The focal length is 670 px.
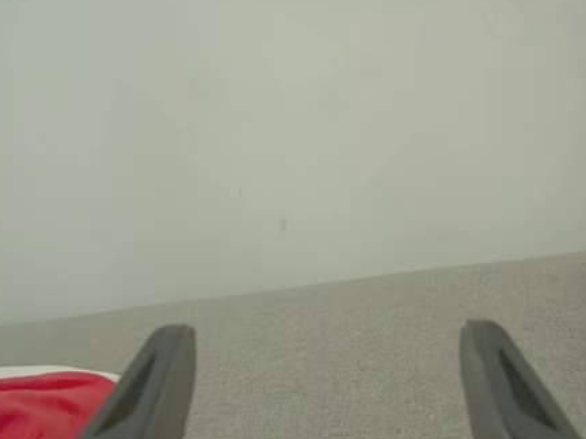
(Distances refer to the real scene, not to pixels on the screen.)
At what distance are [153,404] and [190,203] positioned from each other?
1.886 feet

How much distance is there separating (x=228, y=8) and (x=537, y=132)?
289 millimetres

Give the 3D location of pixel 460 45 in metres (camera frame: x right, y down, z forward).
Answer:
(0.144, -0.147, 0.583)

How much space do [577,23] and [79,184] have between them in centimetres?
47.3

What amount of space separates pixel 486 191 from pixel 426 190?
0.055 meters

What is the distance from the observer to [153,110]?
639mm

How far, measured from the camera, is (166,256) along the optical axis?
0.681m

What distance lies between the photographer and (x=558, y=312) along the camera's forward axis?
367mm

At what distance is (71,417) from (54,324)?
229mm

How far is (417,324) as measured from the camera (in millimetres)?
387

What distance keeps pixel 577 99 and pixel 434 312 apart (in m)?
0.291

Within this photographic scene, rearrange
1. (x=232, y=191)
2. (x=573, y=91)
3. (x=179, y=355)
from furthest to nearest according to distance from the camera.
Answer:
(x=232, y=191)
(x=573, y=91)
(x=179, y=355)

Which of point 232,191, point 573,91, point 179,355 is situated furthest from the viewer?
point 232,191

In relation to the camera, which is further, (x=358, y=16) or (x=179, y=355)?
(x=358, y=16)

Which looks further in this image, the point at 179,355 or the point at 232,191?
the point at 232,191

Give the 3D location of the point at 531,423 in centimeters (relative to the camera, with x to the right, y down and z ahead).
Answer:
(3.2, 2.7, 8.3)

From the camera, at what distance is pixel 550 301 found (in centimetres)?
38.2

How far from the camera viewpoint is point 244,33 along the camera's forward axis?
607 millimetres

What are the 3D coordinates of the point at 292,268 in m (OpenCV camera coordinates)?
(0.001, 0.049, 0.664)

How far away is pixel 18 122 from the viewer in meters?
0.662

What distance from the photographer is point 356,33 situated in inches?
23.34

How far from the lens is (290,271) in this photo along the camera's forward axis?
2.182 feet
